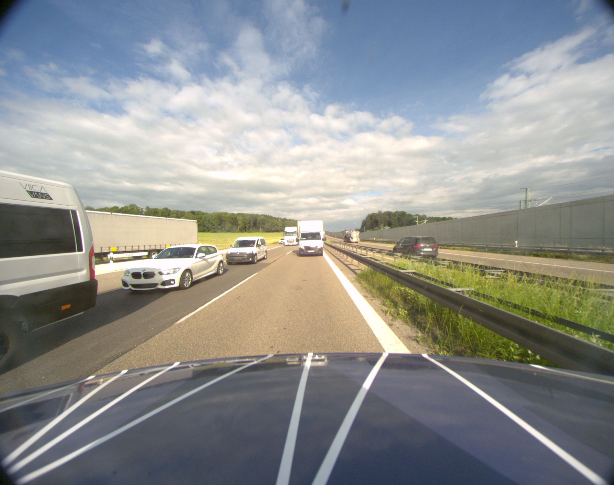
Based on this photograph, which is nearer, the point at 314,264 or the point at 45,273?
the point at 45,273

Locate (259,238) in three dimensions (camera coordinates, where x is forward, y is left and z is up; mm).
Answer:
(15942, 3395, 255)

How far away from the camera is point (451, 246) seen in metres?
11.7

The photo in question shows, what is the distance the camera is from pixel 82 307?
3.66 metres

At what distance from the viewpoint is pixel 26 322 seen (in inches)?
116

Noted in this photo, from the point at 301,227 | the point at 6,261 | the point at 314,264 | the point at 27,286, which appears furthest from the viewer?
the point at 301,227

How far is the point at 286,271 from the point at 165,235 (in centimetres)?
1780

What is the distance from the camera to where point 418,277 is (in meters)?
5.72

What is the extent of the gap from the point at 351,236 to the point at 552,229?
42407mm

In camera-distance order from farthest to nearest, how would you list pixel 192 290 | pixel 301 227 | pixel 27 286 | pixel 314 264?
pixel 301 227
pixel 314 264
pixel 192 290
pixel 27 286

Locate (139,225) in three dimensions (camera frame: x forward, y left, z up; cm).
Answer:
(2025, 1502, 151)

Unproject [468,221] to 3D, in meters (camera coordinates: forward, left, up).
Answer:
(35.11, -25.89, 3.39)

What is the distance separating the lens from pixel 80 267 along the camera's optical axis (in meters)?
3.63

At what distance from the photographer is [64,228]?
3.44m

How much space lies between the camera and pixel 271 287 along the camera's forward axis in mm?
7803

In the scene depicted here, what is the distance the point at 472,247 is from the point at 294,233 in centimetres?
3150

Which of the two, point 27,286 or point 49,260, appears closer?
point 27,286

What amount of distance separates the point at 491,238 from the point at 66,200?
4015 cm

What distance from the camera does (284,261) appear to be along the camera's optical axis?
15.8 m

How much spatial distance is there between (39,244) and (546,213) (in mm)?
35519

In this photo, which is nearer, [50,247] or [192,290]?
[50,247]

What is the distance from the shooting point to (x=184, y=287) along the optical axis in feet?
23.3

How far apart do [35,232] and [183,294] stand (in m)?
3.91
